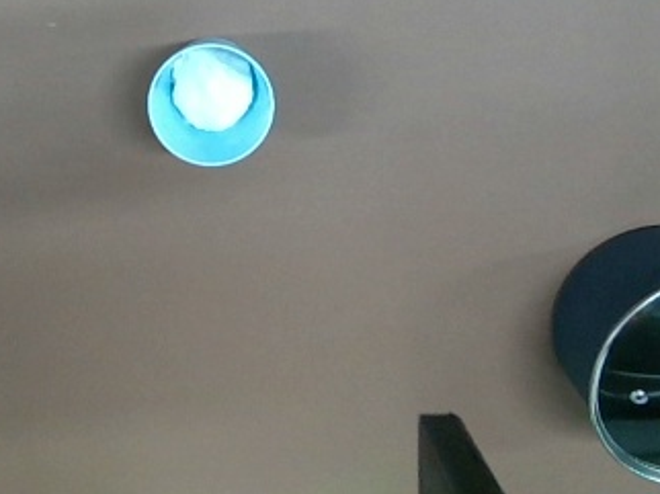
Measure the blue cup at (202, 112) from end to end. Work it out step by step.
Physical size ≈ 8.6 cm
Opposite edges: (167, 148), (255, 60)
Apparent size = √((255 - 167)² + (148 - 60)²) = 124 px
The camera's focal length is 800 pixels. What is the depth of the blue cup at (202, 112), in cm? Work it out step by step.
Depth = focal length · physical size / apparent size = 800 · 8.6 / 124 = 55.5 cm
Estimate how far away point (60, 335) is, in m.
0.621
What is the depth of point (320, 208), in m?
0.592
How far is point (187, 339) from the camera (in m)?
0.624
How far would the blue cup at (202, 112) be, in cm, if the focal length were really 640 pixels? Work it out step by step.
Depth = focal length · physical size / apparent size = 640 · 8.6 / 124 = 44.4 cm
